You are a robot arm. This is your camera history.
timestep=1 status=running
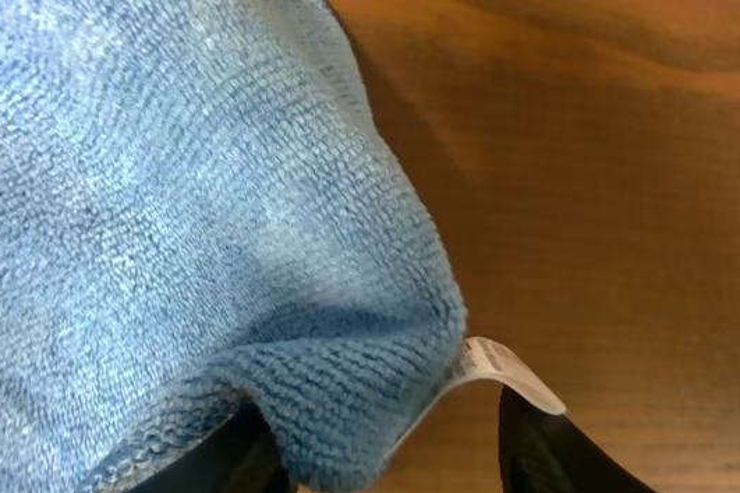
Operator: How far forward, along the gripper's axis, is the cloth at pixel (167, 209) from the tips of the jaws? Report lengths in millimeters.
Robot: 37
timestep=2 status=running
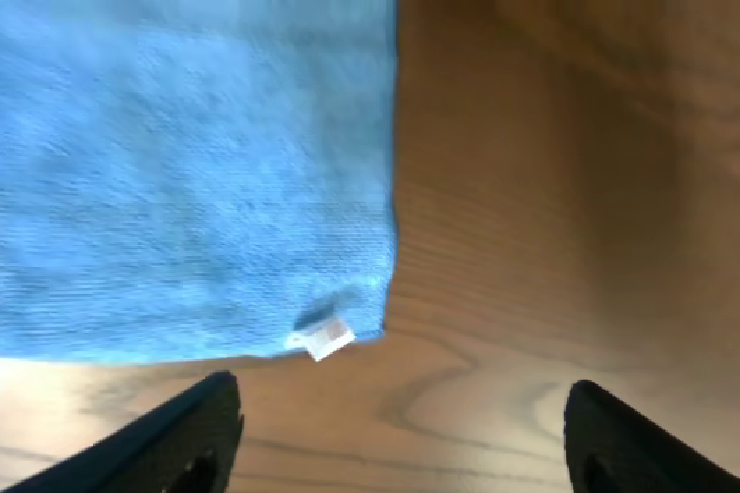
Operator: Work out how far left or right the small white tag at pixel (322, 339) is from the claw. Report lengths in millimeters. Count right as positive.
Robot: -38
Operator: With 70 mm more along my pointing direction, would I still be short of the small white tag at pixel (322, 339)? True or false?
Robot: true
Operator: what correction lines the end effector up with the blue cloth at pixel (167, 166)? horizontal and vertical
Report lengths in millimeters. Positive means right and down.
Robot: (-95, -26)
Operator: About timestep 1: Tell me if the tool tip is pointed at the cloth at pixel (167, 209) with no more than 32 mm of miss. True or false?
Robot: false
